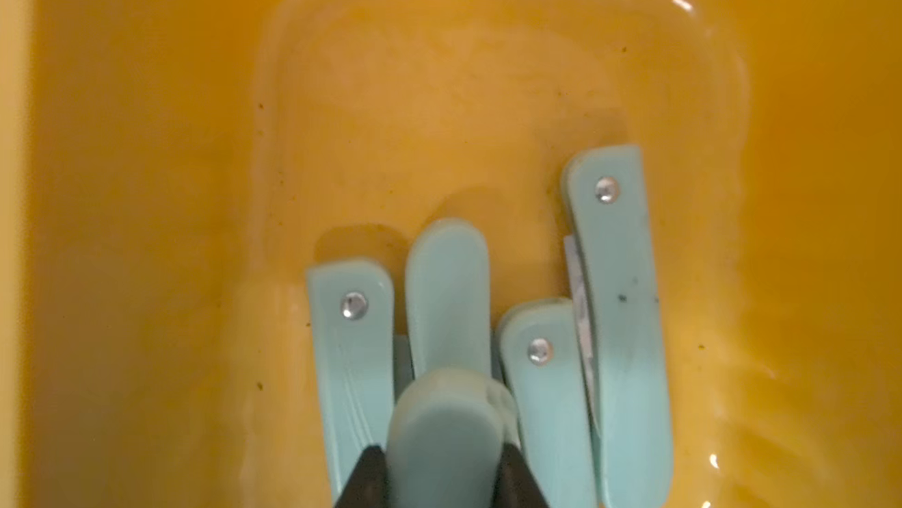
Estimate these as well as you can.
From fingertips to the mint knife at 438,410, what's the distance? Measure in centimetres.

2.2

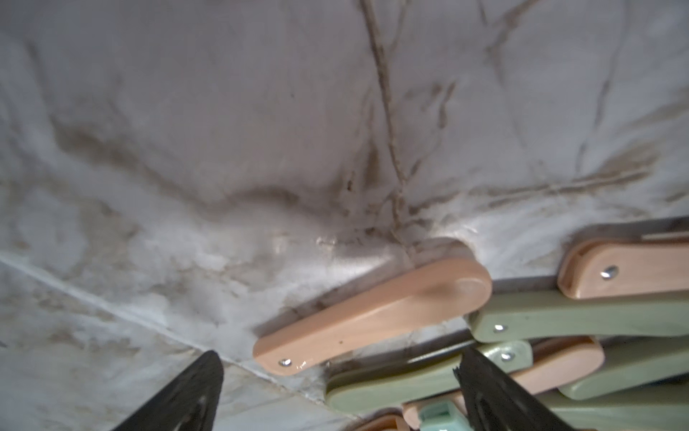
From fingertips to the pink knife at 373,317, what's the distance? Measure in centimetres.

2.2

